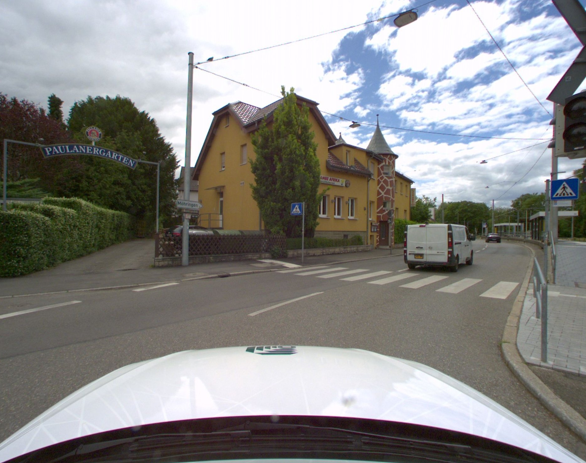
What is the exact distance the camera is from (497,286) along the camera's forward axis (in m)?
9.36

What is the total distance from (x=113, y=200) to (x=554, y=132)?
23.9 metres

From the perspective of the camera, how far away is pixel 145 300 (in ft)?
21.9

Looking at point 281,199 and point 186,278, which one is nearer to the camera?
point 186,278

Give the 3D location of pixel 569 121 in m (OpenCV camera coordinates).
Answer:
(2.94, -1.17, 3.55)

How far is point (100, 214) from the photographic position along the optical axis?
50.9ft

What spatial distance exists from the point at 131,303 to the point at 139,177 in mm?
24468

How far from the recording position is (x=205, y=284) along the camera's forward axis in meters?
8.99

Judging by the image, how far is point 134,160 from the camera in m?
10.8

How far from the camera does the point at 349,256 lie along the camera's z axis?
1936 cm

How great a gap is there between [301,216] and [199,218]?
11.6 meters

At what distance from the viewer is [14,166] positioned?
1350 cm

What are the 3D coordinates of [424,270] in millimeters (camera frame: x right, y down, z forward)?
(5298, 1577, 12959)

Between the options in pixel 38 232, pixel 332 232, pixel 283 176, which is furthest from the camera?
pixel 332 232

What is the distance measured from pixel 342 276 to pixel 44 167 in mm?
16498

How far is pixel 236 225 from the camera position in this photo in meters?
20.6

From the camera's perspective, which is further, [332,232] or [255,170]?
[332,232]

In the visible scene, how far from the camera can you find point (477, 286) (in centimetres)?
933

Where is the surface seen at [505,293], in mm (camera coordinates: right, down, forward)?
(5410, 1564, 8381)

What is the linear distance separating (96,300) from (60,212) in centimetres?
668

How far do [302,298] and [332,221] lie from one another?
15.3 meters

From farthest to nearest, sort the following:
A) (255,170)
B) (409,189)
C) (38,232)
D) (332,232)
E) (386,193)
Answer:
(409,189) > (386,193) > (332,232) > (255,170) > (38,232)

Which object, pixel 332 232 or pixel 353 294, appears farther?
pixel 332 232
